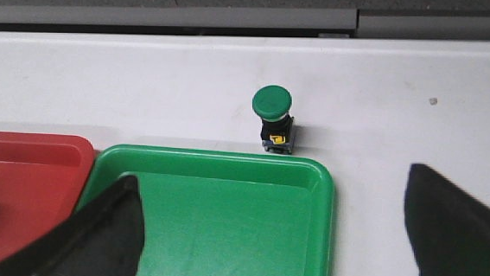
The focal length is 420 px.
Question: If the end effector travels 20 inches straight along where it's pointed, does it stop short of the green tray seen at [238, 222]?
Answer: no

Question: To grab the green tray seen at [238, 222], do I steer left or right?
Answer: left

